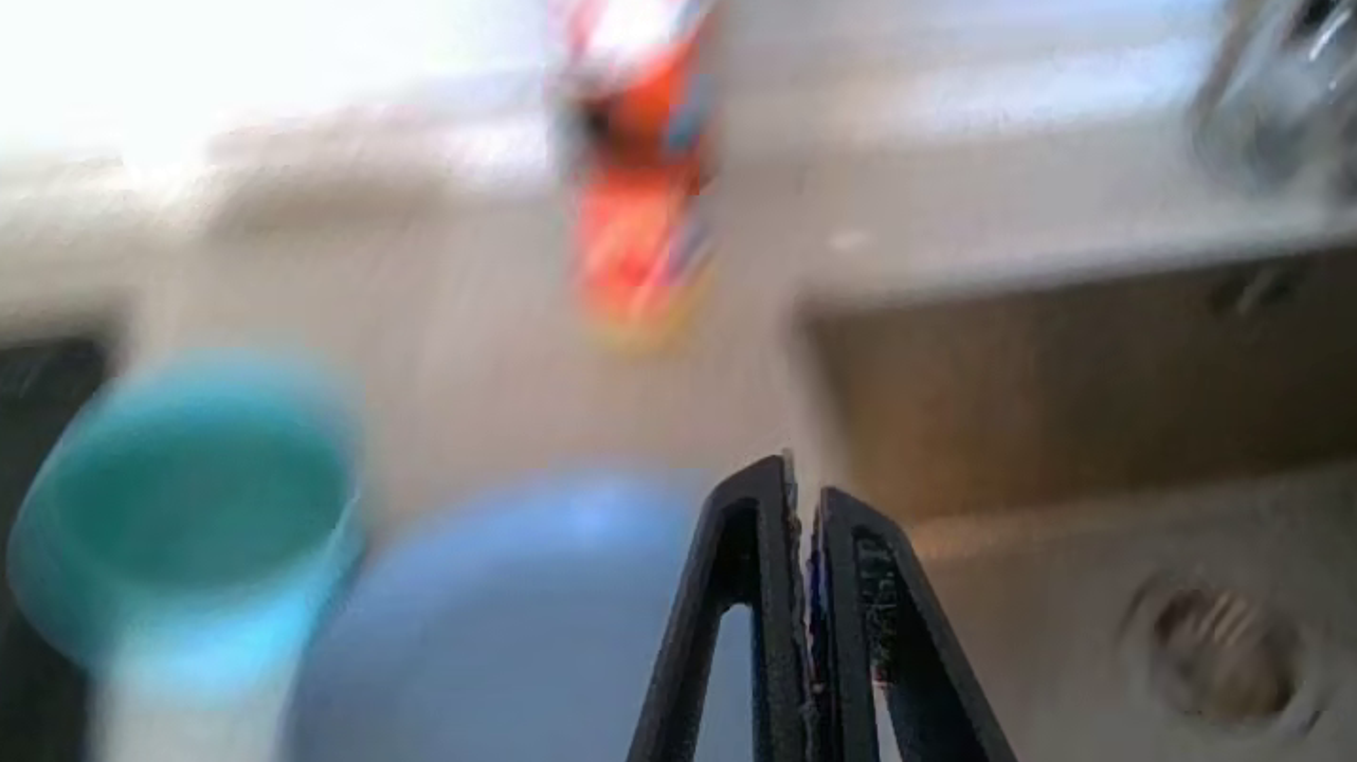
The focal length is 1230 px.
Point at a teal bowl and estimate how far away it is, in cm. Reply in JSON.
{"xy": [184, 527], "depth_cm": 48.7}
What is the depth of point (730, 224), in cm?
60.6
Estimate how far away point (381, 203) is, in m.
0.61
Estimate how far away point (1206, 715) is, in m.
0.70
